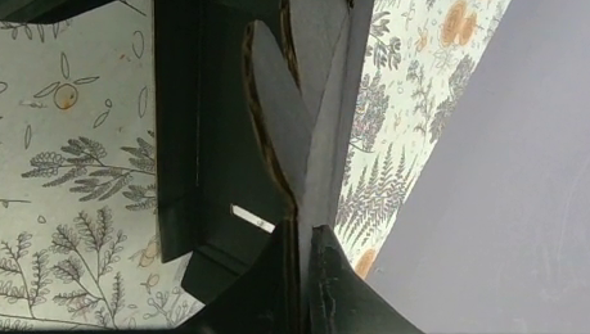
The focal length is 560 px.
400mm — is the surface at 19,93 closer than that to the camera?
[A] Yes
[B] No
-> [A] Yes
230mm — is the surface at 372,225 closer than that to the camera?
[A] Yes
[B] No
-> [B] No
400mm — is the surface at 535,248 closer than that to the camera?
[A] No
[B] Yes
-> [A] No
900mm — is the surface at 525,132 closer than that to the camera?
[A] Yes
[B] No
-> [A] Yes
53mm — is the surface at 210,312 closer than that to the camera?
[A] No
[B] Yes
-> [A] No
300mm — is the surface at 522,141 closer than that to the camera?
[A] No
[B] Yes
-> [A] No
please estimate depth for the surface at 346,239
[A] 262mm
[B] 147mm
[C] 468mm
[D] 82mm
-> [C] 468mm
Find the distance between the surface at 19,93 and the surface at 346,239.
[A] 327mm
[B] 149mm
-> [A] 327mm
